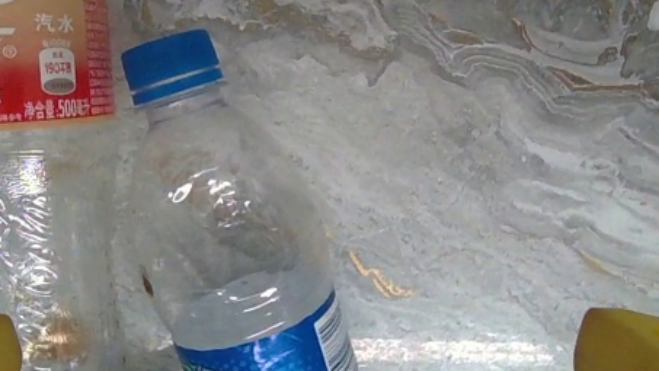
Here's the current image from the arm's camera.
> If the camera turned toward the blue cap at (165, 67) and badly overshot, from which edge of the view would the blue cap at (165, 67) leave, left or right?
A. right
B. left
A
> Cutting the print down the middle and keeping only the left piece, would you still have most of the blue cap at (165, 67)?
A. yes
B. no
A
